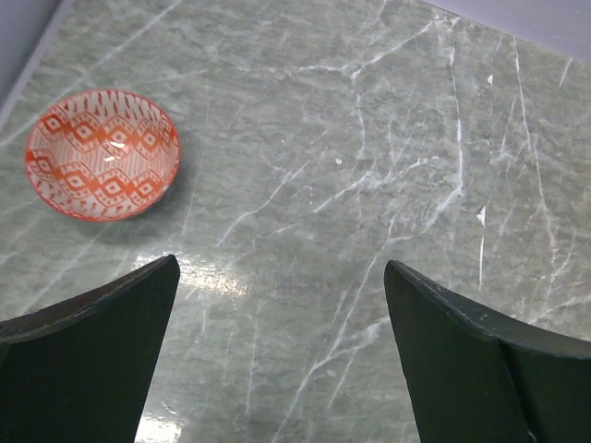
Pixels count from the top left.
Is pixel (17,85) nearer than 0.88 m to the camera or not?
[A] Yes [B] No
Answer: A
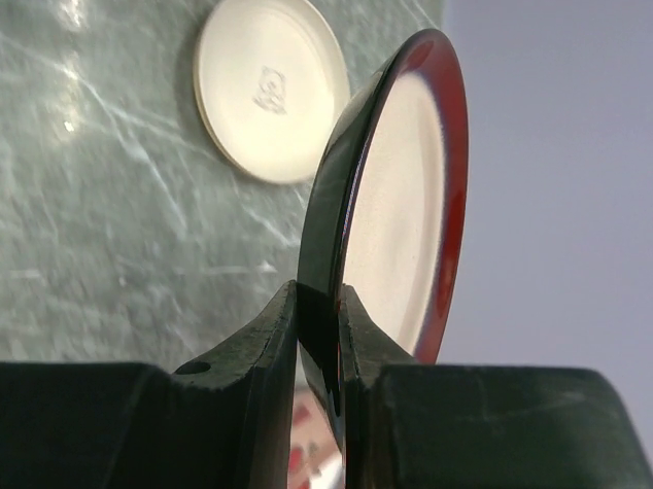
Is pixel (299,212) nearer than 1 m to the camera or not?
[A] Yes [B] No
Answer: A
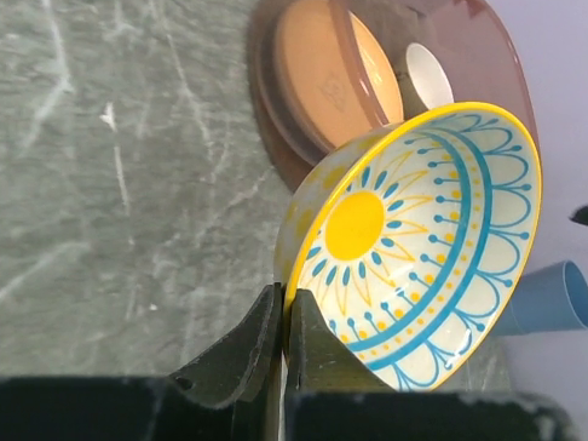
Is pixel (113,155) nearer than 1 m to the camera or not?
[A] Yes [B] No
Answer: A
